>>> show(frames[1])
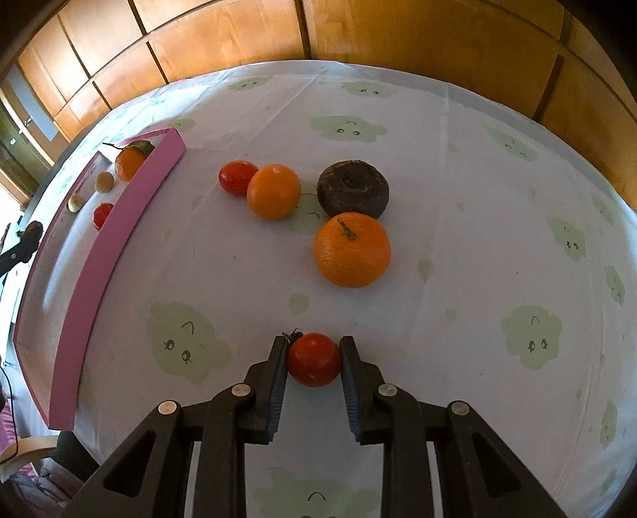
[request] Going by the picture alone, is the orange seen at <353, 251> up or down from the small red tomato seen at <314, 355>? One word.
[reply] Up.
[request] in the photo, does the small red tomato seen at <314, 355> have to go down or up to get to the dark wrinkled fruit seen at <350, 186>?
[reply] Up.
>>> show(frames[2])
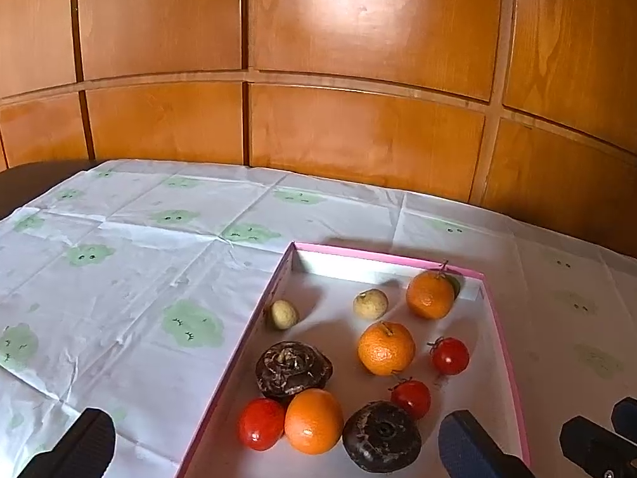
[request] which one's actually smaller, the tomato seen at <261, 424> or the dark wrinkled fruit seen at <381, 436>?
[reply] The tomato.
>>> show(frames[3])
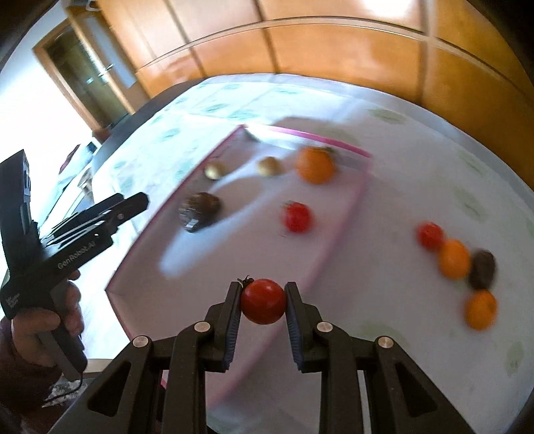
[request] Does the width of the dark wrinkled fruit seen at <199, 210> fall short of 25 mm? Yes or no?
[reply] No.
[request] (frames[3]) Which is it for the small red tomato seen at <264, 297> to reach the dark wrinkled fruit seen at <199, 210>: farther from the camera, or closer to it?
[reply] Farther.
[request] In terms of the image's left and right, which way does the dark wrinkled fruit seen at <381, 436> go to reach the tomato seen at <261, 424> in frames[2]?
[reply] Left.
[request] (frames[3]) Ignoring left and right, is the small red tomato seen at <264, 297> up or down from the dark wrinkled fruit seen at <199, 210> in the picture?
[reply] Down.
